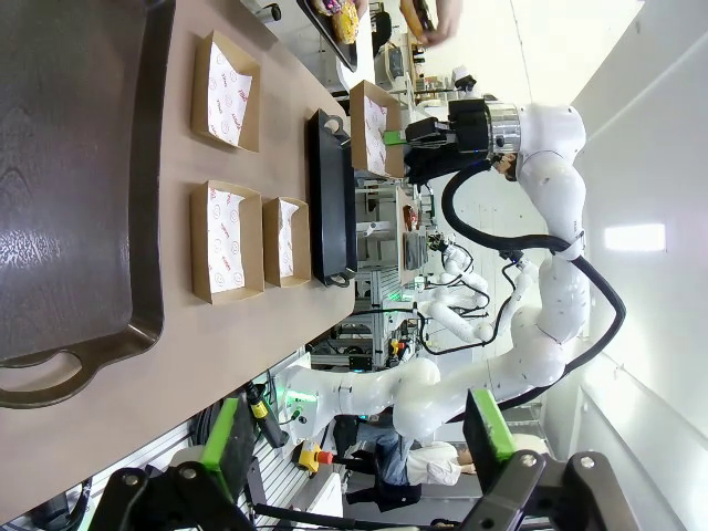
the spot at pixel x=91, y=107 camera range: 28.0cm
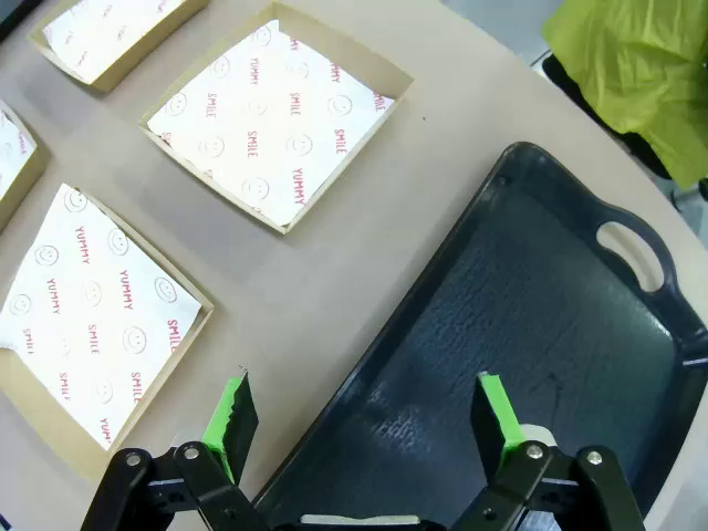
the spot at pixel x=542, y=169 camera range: 27.0cm
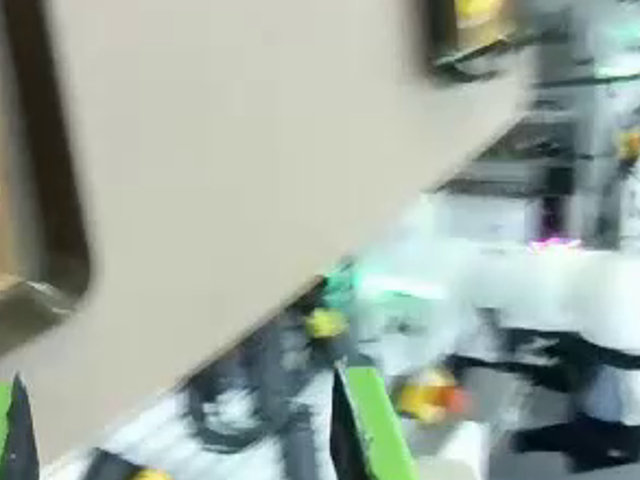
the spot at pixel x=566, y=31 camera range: 231.9cm
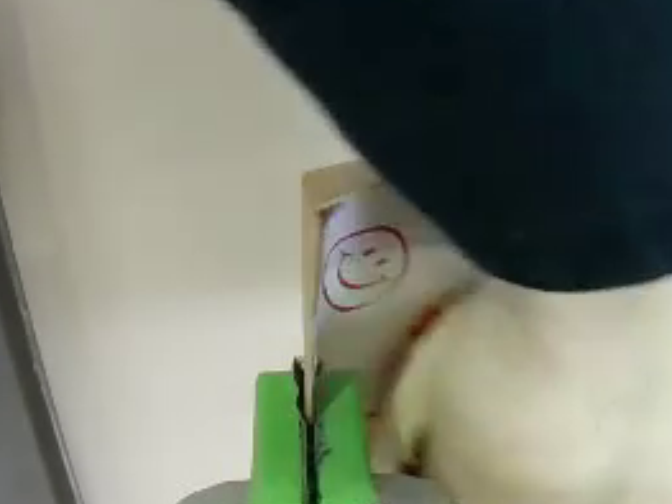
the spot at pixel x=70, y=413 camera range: 41.6cm
